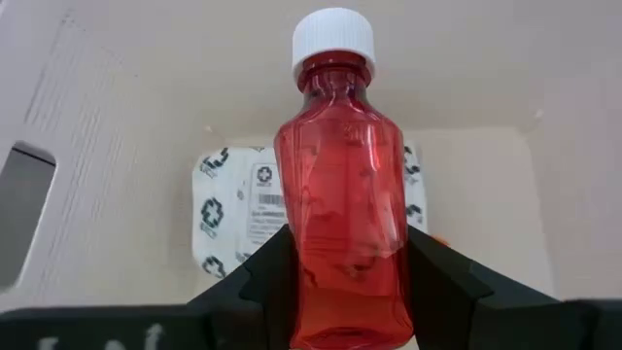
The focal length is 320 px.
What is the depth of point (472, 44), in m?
0.22
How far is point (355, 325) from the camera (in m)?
0.08
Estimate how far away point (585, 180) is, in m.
0.29
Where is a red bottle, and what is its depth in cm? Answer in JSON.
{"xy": [341, 195], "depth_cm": 8.2}
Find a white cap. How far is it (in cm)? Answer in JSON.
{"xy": [334, 44], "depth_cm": 9.1}
